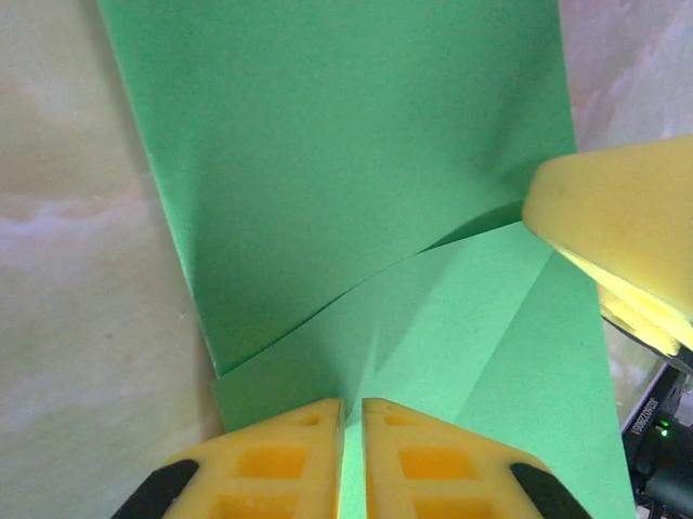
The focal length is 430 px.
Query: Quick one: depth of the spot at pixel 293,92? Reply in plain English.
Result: About 6.7 centimetres from the camera.
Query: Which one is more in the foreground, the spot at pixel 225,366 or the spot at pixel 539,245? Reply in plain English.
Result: Closer: the spot at pixel 225,366
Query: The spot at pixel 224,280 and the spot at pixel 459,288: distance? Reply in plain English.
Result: Somewhere around 5.9 centimetres.
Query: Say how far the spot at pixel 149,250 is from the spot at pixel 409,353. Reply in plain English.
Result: ~6.2 centimetres
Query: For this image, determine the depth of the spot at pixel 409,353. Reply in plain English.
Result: That's 9.8 centimetres.
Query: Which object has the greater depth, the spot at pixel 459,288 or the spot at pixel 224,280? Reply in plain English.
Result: That would be the spot at pixel 459,288.
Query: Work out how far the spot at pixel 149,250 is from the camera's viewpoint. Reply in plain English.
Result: Roughly 5.9 centimetres from the viewpoint.
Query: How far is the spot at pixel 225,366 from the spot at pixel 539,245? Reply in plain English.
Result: 9.2 centimetres
